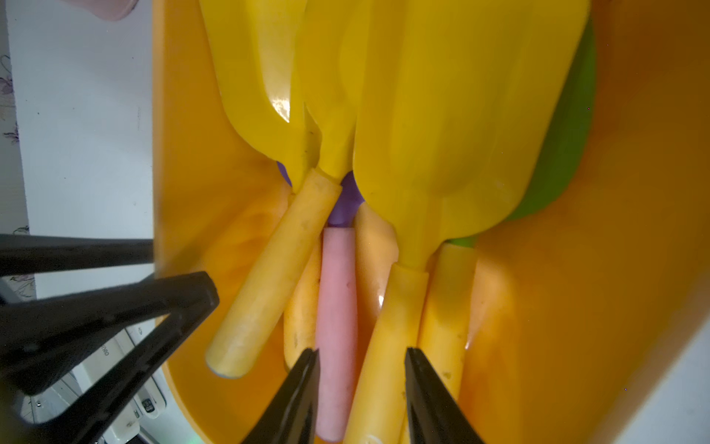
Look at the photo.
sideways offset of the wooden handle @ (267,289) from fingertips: 1.5 inches to the left
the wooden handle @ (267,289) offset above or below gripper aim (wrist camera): 0.7 inches up
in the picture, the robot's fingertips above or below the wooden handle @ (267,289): below
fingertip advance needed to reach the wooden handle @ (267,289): 0.7 inches
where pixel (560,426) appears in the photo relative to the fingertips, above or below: below
